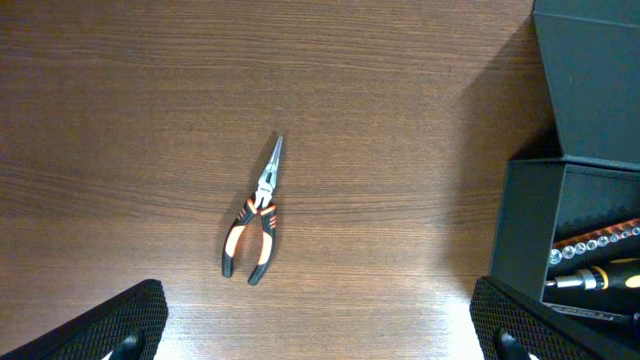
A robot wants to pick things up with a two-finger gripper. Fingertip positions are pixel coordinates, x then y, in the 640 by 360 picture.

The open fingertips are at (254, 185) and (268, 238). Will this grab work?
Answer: No

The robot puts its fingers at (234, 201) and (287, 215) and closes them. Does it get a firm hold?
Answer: Yes

